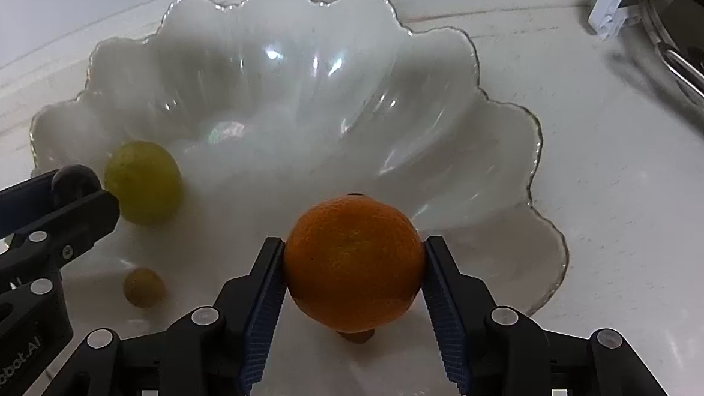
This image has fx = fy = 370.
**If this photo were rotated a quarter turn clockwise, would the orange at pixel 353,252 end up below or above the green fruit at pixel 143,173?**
Below.

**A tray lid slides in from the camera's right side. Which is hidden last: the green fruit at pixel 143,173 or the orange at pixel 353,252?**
The green fruit.

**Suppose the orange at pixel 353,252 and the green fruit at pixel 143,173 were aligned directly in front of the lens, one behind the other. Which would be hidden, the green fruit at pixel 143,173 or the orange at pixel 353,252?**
The green fruit.

